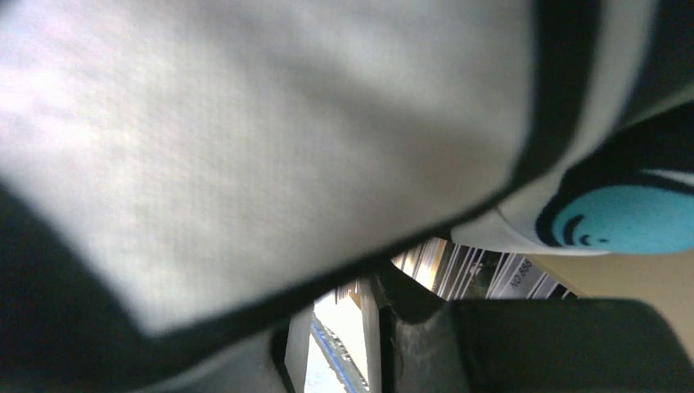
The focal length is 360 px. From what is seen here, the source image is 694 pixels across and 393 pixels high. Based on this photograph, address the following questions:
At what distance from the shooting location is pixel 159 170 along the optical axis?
44mm

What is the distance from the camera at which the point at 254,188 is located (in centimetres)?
4.7

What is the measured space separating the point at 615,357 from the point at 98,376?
4.5 cm

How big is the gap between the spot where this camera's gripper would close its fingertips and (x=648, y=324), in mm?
121

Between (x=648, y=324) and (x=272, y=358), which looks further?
(x=272, y=358)

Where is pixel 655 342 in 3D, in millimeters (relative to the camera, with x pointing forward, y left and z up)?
(32, -28, -13)

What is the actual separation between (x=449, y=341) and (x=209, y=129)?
37 mm

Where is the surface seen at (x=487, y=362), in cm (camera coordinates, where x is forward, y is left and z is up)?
(3.1, -1.3, -1.4)

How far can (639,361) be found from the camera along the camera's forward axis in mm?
30

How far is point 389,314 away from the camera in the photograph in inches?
2.68

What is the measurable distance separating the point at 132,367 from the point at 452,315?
3.0 cm

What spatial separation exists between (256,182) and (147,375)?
25 millimetres

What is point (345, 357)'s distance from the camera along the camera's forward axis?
41.2 cm

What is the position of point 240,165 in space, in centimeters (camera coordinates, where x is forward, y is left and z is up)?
(4.6, 1.3, 0.5)

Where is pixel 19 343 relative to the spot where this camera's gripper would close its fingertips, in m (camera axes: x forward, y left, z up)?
(-0.117, 0.026, 0.005)

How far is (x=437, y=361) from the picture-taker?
0.133 ft

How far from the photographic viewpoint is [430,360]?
4.3 cm

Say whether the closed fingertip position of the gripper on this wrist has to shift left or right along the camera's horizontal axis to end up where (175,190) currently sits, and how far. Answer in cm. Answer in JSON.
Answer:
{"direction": "left", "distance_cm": 1.8}

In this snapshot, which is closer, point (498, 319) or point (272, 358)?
point (498, 319)

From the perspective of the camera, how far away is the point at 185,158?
1.76 inches

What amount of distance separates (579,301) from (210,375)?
0.132 ft

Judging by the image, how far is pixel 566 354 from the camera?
0.031m

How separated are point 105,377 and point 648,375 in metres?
0.046
